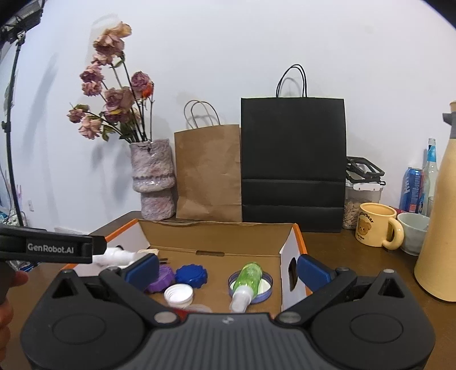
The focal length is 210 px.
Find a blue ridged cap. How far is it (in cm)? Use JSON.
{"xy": [193, 275], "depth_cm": 32.0}
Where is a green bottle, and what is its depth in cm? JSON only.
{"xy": [247, 281], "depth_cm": 25.5}
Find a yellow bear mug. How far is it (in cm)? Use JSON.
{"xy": [377, 222], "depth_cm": 37.3}
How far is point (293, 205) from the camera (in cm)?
49.6
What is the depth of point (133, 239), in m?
0.399
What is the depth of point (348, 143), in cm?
52.0
